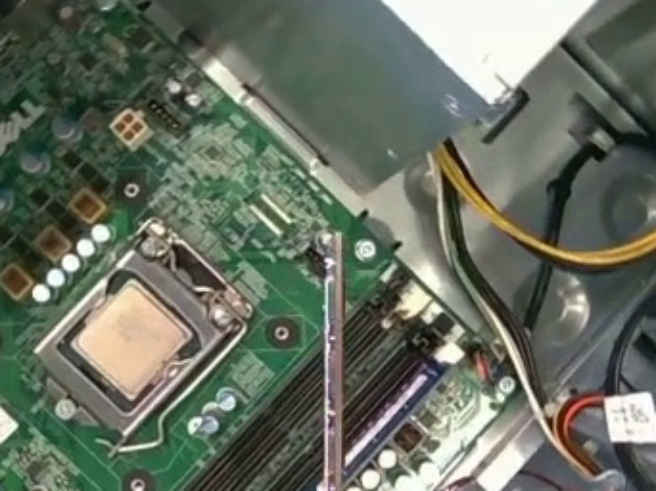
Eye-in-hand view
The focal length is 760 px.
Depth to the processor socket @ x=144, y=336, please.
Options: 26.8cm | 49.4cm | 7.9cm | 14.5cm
26.8cm

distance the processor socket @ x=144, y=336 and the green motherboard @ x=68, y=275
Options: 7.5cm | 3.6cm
3.6cm

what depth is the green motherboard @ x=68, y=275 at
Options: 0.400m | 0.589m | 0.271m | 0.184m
0.271m

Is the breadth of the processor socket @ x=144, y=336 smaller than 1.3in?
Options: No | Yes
No

